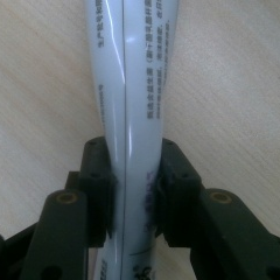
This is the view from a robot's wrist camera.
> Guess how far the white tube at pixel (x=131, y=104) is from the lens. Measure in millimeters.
76 mm
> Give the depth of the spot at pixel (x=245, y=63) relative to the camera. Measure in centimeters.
11 cm
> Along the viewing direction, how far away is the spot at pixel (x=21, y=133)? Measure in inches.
4 in
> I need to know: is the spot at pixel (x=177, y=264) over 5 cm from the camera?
yes
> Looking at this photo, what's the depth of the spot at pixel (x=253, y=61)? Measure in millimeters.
113 mm
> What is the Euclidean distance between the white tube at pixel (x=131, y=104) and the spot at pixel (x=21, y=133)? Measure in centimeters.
6 cm
